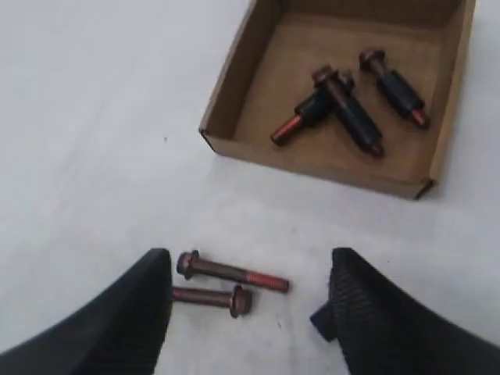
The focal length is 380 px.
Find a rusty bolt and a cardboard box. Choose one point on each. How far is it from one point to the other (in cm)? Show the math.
Rusty bolt: at (191, 265), depth: about 25.3 cm
Cardboard box: at (287, 38), depth: about 33.1 cm
Difference across the image: about 18.8 cm
Depth difference = 33.1 - 25.3 = 7.8 cm
Straight-line distance = sqrt(difference across the image^2 + depth difference^2) = sqrt(18.8^2 + 7.8^2) = 20.4 cm
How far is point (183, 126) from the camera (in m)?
0.312
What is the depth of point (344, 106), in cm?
27.3
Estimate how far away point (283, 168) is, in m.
0.279
